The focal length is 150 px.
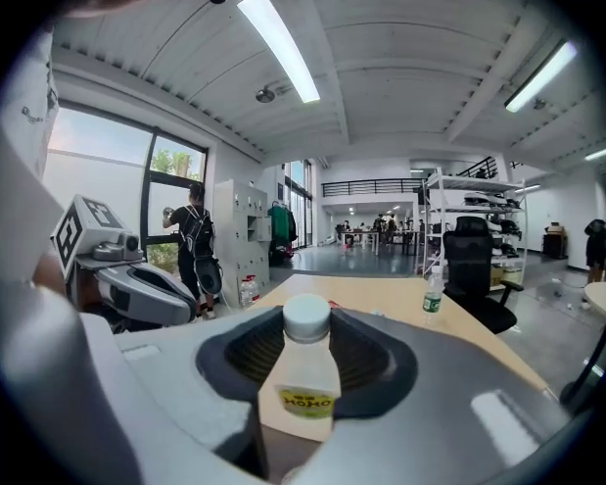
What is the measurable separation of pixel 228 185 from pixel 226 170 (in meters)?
0.563

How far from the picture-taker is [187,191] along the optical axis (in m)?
1.895

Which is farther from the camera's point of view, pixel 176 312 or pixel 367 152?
pixel 367 152

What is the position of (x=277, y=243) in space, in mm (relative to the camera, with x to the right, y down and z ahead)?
(-585, 24, 3375)

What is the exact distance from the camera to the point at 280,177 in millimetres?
3821

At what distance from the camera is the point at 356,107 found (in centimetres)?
155.7

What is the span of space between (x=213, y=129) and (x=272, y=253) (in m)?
2.710

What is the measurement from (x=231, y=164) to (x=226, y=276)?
6.283 ft

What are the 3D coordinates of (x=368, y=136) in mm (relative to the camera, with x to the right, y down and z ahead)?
(1182, -1919, 2192)

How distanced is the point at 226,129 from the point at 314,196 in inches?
156.47

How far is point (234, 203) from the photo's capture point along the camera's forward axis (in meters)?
1.950

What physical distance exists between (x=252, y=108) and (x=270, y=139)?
2.876ft

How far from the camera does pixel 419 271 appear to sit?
2.157 m

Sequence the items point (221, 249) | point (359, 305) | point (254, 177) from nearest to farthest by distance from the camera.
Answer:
point (359, 305) < point (221, 249) < point (254, 177)

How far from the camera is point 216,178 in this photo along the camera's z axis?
2058mm

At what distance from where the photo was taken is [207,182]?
2.059 meters

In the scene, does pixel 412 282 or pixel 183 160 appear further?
pixel 183 160

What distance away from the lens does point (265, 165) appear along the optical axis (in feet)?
9.879

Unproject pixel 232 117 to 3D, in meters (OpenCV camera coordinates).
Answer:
(-1.088, -1.891, 1.717)

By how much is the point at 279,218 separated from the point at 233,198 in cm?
136.5

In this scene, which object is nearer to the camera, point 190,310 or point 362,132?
point 190,310

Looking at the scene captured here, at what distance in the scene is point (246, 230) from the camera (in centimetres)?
219.7

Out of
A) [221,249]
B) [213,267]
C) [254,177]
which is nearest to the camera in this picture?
[213,267]
